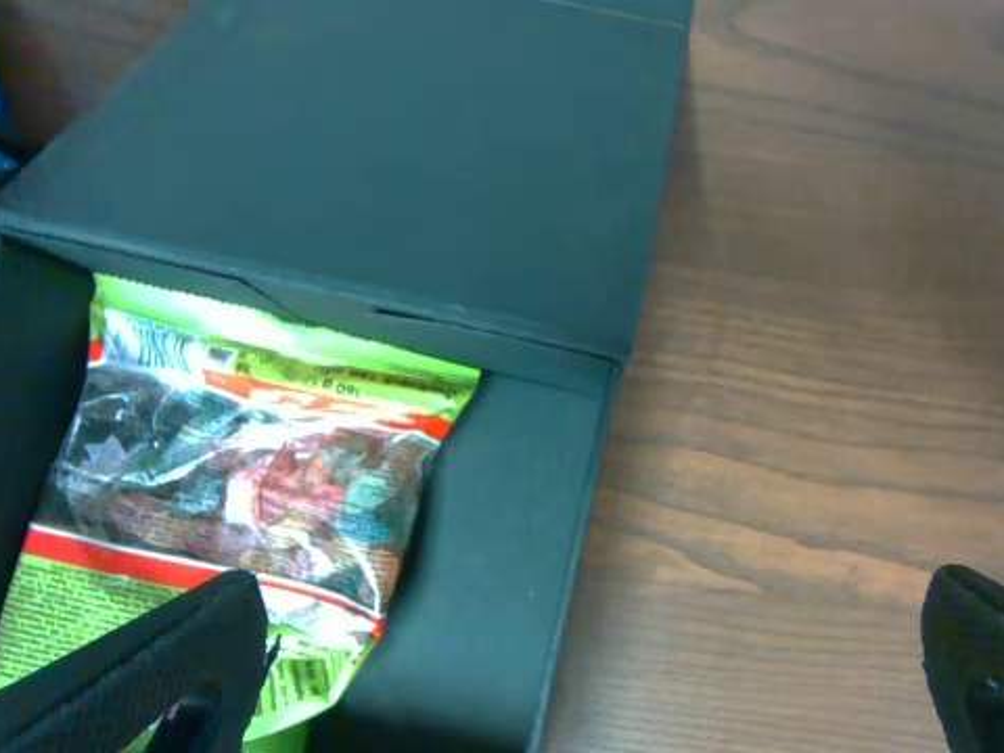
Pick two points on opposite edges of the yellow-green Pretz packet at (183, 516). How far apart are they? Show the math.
True span ≈ 13.1 cm
Edges: (49, 479), (397, 577)
Apparent span = √((397 - 49)² + (577 - 479)²) = 362 px
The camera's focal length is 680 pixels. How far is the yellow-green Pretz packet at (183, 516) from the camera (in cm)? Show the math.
Depth = focal length · true span / apparent span = 680 · 13.1 / 362 = 24.6 cm
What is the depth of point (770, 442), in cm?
27.8
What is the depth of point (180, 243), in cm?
20.8
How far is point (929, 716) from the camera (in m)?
0.263
